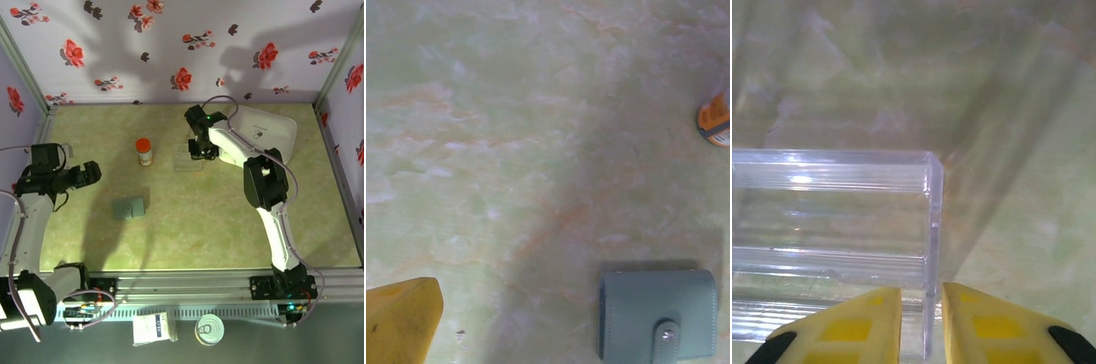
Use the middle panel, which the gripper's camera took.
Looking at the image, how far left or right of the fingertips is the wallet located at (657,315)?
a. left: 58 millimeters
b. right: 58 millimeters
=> b
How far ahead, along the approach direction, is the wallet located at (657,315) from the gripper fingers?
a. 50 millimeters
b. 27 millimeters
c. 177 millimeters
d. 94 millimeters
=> d
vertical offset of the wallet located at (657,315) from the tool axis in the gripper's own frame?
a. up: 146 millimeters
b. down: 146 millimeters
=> b
